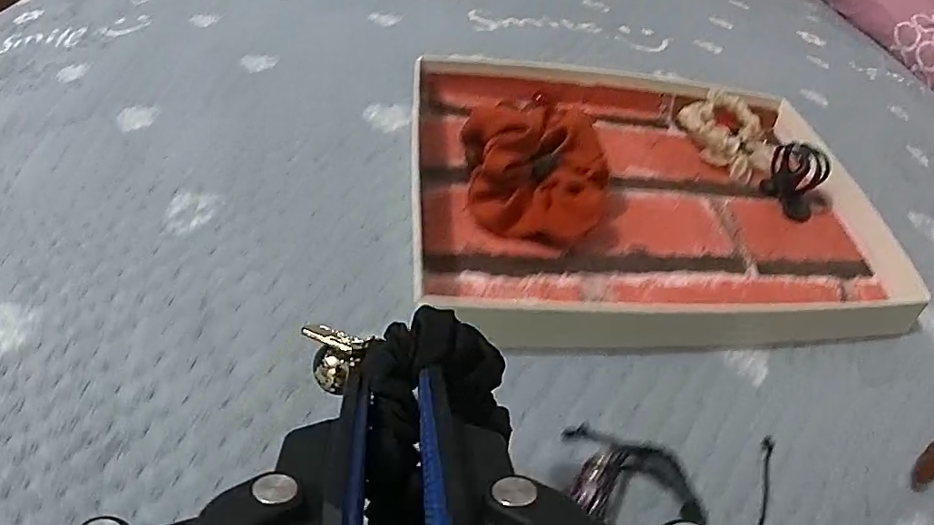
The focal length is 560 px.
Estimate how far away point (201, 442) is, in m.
0.22
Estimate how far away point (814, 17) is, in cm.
76.7
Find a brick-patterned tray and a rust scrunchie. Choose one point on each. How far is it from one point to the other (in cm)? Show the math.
Brick-patterned tray: pixel (692, 259), depth ≈ 30.0 cm
Rust scrunchie: pixel (536, 157), depth ≈ 30.0 cm
Gap in the image plane ≈ 11.4 cm
Depth gap = 30.0 - 30.0 = 0.0 cm
Total distance = sqrt(gap in the image plane^2 + depth gap^2) = sqrt(11.4^2 + 0.0^2) = 11.4 cm
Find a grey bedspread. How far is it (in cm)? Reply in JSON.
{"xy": [32, 312], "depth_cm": 26.1}
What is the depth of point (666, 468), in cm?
20.1
